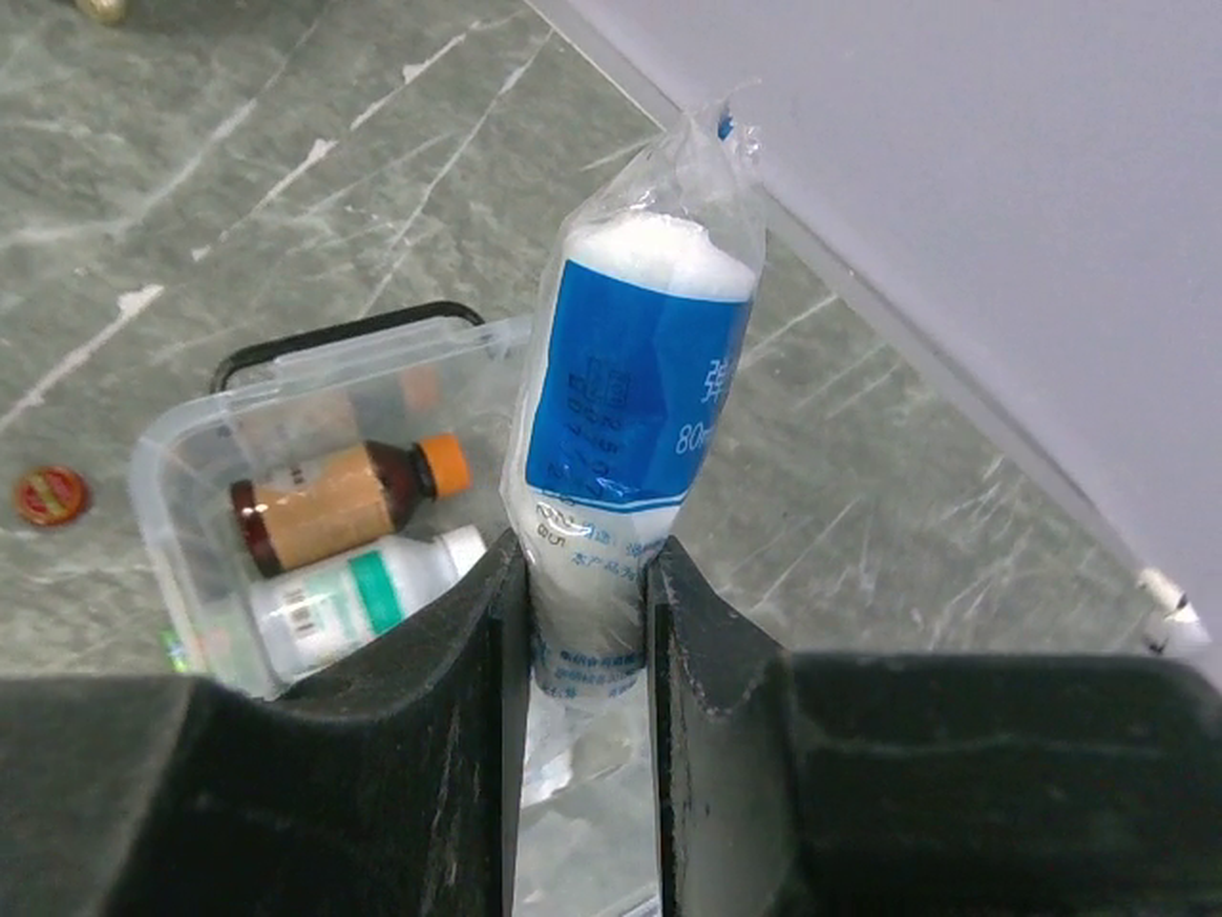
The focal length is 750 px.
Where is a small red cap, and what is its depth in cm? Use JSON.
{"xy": [48, 495], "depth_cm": 32.0}
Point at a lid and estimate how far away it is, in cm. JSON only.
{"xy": [443, 449], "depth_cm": 35.0}
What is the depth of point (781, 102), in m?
0.437
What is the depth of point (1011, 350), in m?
0.485
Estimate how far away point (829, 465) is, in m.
0.464
